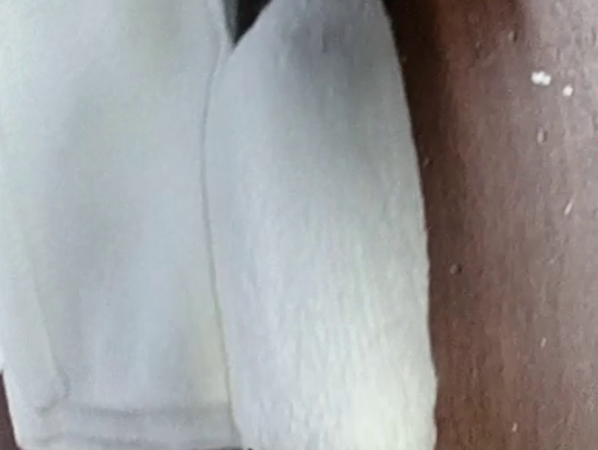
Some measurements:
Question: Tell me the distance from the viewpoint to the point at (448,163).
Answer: It's 11.7 centimeters away.

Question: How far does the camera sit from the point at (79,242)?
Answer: Somewhere near 13.6 centimeters.

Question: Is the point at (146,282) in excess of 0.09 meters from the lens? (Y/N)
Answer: Y.

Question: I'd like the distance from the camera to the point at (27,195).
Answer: Maybe 14.0 centimeters.

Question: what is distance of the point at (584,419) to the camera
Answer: Somewhere near 10.4 centimeters.

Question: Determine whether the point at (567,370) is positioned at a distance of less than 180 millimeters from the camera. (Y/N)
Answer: Y.

